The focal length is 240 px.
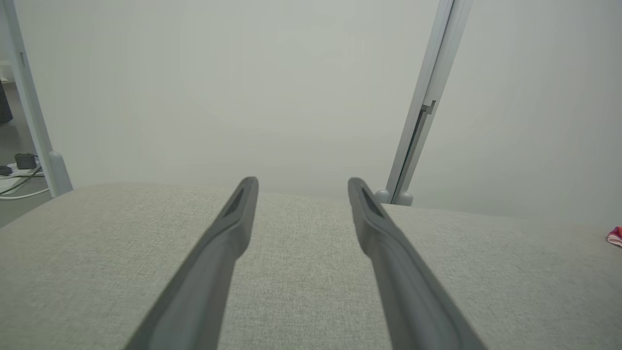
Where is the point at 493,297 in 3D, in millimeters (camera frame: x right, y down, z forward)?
(182, 131, 231)

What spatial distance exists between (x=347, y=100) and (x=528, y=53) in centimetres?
43.3

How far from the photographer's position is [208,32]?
1.769ft

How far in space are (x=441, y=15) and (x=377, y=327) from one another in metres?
0.610

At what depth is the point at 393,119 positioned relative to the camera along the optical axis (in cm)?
61.4

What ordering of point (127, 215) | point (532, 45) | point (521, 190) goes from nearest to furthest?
1. point (127, 215)
2. point (532, 45)
3. point (521, 190)

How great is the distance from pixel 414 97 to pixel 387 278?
23.96 inches

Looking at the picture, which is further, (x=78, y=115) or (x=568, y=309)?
(x=78, y=115)

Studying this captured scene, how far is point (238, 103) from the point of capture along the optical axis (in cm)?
60.6

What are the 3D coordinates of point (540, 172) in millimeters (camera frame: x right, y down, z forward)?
(658, 16, 666)

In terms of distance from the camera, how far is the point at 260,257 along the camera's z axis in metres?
0.253

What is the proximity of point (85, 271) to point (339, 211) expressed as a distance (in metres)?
0.298

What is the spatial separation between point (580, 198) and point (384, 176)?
622 mm

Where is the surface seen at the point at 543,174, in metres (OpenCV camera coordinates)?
(0.671, 0.023, 0.669)

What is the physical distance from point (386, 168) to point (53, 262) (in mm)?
654

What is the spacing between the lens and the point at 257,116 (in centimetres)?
61.9

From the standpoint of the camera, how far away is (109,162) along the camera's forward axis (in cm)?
68.8

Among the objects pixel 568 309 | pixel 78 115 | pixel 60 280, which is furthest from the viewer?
pixel 78 115

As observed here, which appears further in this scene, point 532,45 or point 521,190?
point 521,190

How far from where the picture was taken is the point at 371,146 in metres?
0.646

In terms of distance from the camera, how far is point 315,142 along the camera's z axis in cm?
64.6

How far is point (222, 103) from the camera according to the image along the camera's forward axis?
1.992 ft

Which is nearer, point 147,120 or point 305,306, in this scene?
point 305,306
